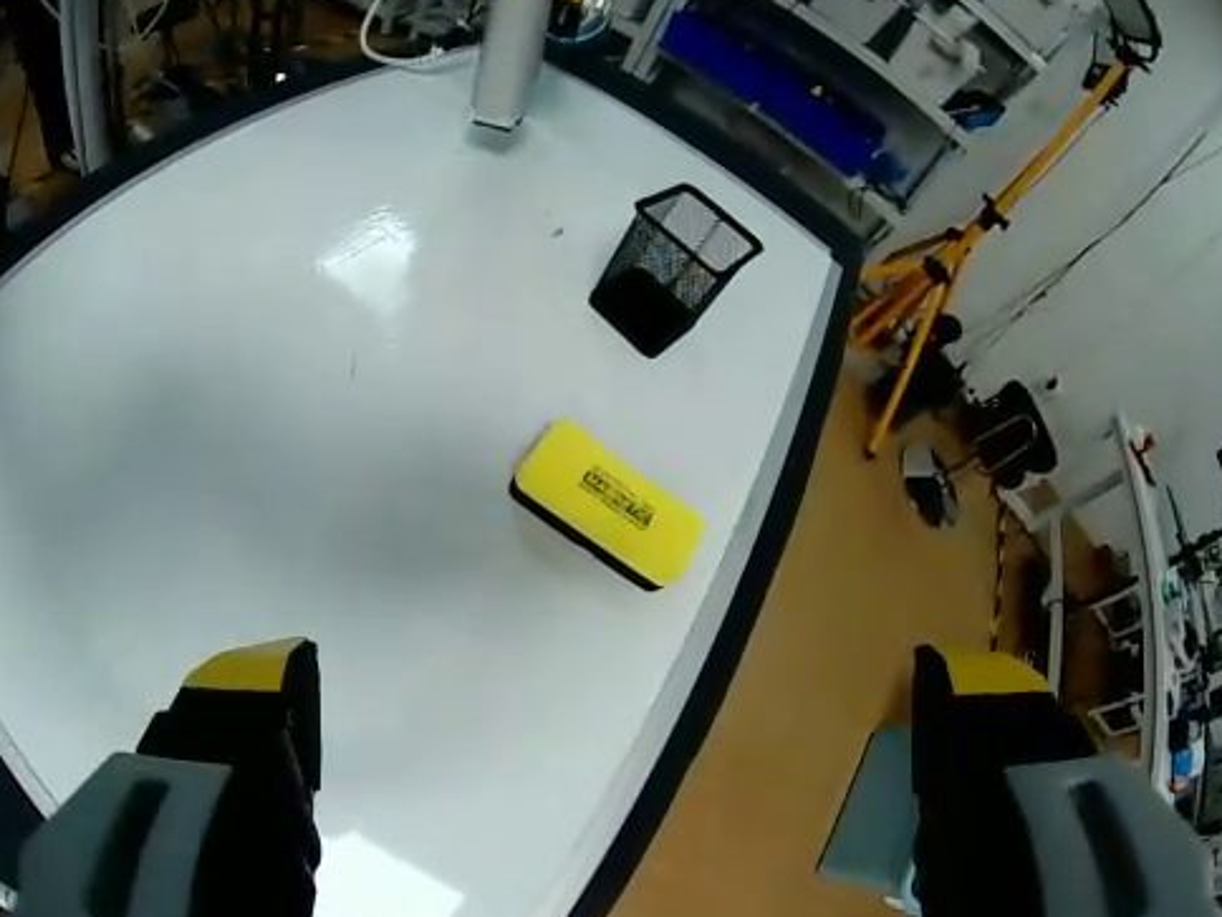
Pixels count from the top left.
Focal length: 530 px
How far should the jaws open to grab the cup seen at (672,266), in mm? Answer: About 77 millimeters, judging by the image.
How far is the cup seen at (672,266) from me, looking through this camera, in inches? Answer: It's about 13.5 inches away.
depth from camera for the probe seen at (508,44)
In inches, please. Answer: The probe seen at (508,44) sits about 13.3 inches away.
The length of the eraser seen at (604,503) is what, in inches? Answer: Maybe 4.4 inches.
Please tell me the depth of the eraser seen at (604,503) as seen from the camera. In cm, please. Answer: That's 29.3 centimeters.
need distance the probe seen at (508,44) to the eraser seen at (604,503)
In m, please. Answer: I get 0.354 meters.
